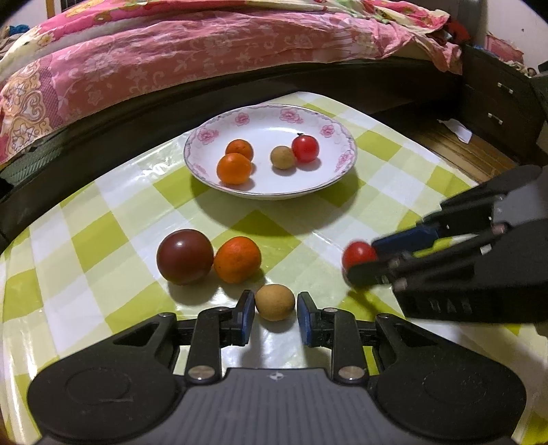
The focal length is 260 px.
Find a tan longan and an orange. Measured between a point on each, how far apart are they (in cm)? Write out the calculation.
Tan longan: at (274, 302), depth ≈ 14.9 cm
Orange: at (237, 259), depth ≈ 16.8 cm
Gap across the image ≈ 3.5 cm
Depth gap = 16.8 - 14.9 = 1.9 cm
Total distance = √(gap across the image² + depth gap²) = √(3.5² + 1.9²) = 4.0 cm
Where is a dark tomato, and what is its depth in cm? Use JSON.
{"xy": [184, 257], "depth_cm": 16.2}
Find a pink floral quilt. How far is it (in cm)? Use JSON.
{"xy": [171, 51], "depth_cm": 23.9}
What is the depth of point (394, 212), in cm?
23.2
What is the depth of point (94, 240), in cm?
20.2
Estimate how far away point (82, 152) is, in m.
0.230
